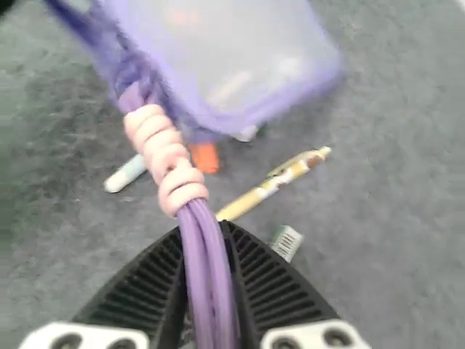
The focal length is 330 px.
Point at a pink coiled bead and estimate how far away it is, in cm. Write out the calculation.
Position in the image: (164, 157)
Opposite edges: (147, 166), (186, 148)
Size in pixels = √((186 − 147)² + (166 − 148)²) = 43 px
True size ≈ 1.6 cm
Depth = focal length × true size ÷ size in pixels = 330 × 1.6 ÷ 43 = 12.3 cm
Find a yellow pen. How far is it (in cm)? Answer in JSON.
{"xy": [273, 184], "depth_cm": 26.4}
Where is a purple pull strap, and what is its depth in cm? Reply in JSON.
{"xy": [198, 214], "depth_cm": 11.0}
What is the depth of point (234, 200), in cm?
26.1
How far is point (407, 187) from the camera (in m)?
0.307
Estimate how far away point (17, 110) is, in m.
0.231
